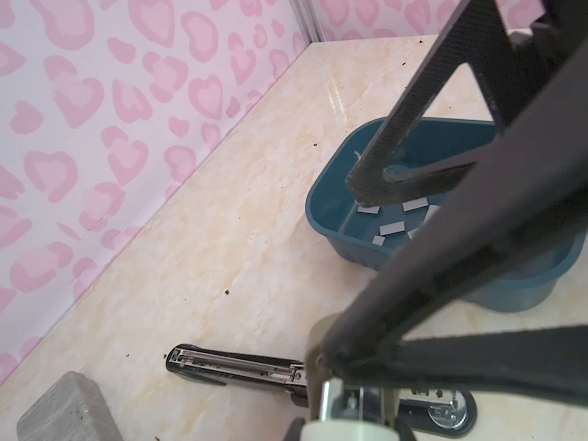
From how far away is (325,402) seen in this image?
3.01 inches

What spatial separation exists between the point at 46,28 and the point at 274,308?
0.444 meters

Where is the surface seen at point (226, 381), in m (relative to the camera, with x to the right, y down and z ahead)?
(-0.060, 0.140, 0.326)

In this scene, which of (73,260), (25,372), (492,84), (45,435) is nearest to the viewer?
(492,84)

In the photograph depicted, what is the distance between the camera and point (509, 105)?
0.376ft

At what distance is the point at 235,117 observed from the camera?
718 mm

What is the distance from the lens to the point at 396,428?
8.1 cm

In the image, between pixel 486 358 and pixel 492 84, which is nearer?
pixel 486 358

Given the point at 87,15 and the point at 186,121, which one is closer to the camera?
the point at 87,15

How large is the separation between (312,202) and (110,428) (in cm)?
28.6

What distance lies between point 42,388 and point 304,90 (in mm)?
560

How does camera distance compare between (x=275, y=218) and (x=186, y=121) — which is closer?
(x=275, y=218)

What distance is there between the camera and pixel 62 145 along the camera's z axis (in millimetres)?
533

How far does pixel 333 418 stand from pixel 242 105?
0.706 m

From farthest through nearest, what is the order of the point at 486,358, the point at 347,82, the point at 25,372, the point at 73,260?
the point at 347,82
the point at 73,260
the point at 25,372
the point at 486,358

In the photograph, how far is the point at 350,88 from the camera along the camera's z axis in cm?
59.5

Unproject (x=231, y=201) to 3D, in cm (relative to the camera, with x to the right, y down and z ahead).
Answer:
(-8.8, -2.5, 53.4)

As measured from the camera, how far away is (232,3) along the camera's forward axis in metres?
0.672

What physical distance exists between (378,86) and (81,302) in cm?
53.6

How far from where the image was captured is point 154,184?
62.8 centimetres

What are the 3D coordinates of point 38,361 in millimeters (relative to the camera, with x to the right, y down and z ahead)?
(-324, 172, 493)

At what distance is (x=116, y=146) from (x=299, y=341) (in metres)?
0.421

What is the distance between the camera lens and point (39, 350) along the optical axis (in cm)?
50.4
